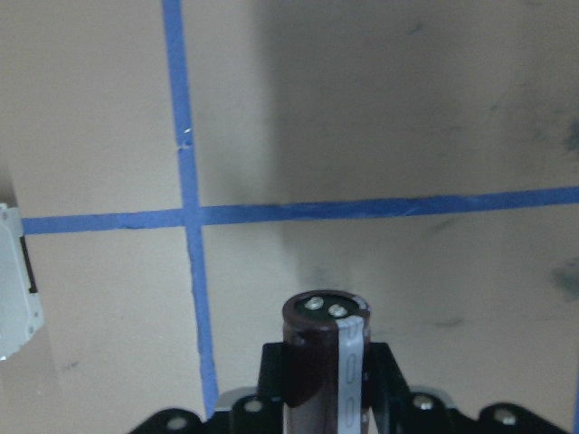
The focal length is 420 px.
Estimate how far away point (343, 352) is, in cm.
13.7
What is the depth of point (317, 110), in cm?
23.2
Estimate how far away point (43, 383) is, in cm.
26.9
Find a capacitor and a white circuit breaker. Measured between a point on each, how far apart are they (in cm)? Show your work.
Capacitor: pixel (327, 329), depth ≈ 13.5 cm
White circuit breaker: pixel (21, 311), depth ≈ 23.7 cm
Offset across the image ≈ 16.7 cm
Depth offset = 23.7 - 13.5 = 10.2 cm
Distance = sqrt(offset across the image^2 + depth offset^2) = sqrt(16.7^2 + 10.2^2) = 19.6 cm
